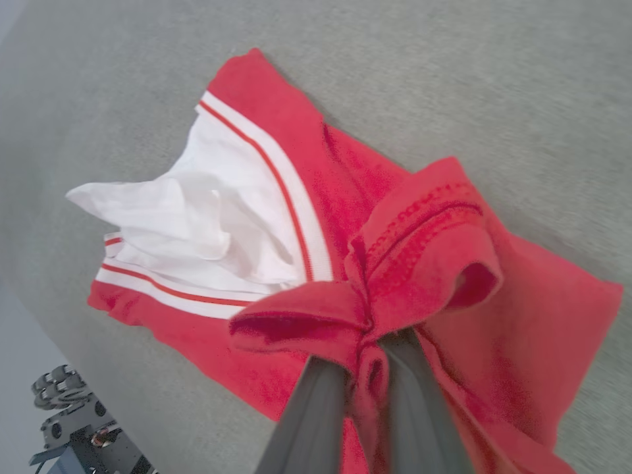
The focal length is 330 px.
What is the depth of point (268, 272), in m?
0.174
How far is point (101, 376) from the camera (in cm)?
23.5
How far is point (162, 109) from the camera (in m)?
0.250
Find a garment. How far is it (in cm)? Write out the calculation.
Position in the image: (295, 249)
Edges: (174, 166), (558, 421)
Size in pixels = √((558 - 174)² + (421 - 166)²) = 461 px
Real size ≈ 25.5 cm
Distance from the camera = focal length · real size / size in pixels = 330 · 25.5 / 461 = 18.3 cm
